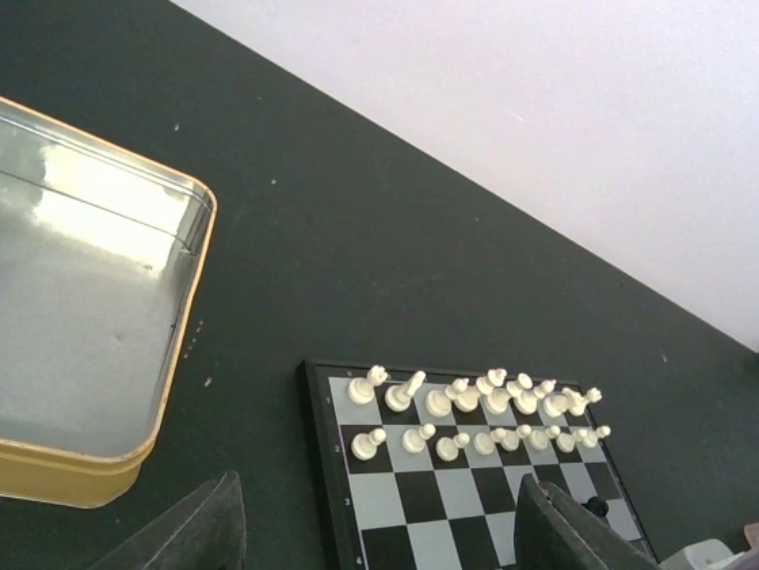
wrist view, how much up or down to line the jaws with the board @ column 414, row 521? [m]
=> down: 0.169
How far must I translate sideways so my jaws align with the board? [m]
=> right: 0.018
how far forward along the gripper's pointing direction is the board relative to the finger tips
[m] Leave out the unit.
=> 0.161
